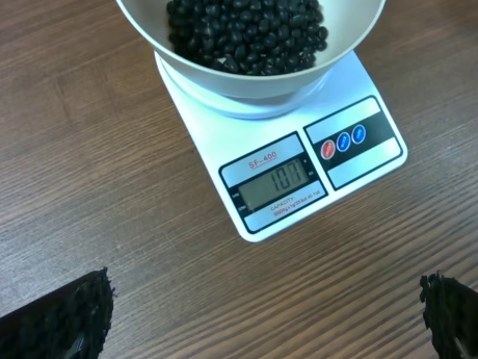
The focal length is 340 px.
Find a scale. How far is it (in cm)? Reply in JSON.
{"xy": [288, 161], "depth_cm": 25.6}
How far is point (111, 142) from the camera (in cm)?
26.5
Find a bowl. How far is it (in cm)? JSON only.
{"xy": [350, 1], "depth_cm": 23.9}
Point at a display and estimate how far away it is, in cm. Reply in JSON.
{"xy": [273, 183], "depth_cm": 25.3}
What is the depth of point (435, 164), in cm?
29.2
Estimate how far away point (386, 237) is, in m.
0.273
